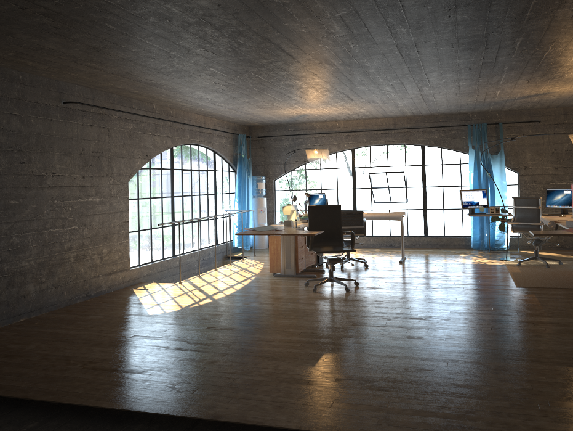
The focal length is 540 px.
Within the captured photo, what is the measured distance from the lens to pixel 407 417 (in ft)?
10.1

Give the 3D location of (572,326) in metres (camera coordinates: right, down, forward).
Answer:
(2.46, 0.95, 4.77)

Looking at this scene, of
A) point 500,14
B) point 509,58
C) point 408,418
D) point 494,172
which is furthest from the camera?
point 494,172

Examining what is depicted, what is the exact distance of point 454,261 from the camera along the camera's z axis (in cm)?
869

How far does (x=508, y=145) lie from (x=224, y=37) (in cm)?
707

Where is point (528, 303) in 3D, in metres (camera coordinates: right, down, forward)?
(2.48, 0.90, 5.66)

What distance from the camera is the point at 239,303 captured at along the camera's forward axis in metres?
6.10

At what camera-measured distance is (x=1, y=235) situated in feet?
17.4

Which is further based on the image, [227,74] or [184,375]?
[227,74]

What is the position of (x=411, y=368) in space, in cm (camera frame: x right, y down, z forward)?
(86, 105, 385)

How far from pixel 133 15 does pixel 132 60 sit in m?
1.42

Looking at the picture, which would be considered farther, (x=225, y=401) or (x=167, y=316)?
(x=167, y=316)

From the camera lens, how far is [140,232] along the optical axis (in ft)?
110

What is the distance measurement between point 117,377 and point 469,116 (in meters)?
8.16

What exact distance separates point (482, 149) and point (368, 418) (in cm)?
789

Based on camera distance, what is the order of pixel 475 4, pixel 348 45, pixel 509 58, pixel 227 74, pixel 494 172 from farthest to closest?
pixel 494 172 → pixel 227 74 → pixel 509 58 → pixel 348 45 → pixel 475 4

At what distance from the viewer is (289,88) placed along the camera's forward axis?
6.85 m

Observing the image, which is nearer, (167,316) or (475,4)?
(475,4)

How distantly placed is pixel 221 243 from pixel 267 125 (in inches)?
106

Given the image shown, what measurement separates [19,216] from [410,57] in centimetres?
422

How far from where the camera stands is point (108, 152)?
6.86 metres

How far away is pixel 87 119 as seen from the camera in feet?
21.2

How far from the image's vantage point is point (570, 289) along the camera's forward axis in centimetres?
629
